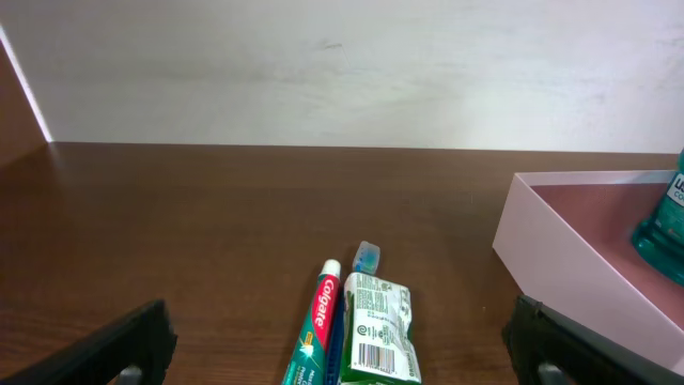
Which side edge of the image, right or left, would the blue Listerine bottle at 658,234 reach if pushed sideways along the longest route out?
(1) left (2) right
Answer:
(1) left
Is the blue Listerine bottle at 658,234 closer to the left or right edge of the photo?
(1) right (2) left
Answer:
(1) right
